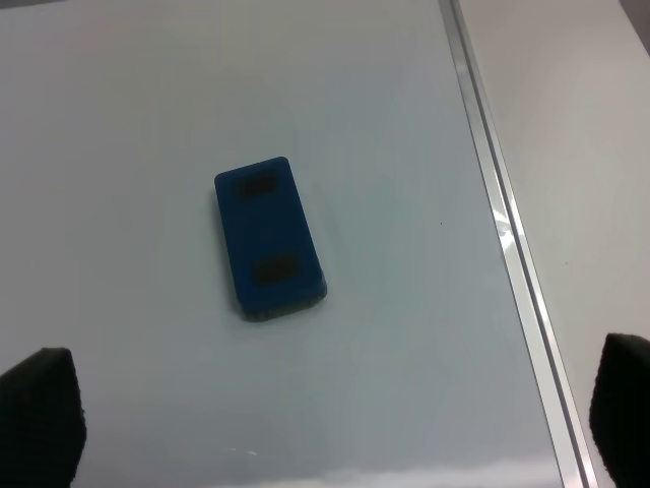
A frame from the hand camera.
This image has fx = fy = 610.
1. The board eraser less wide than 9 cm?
Yes.
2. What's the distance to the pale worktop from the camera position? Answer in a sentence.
In camera coordinates, the pale worktop has a depth of 44.2 cm.
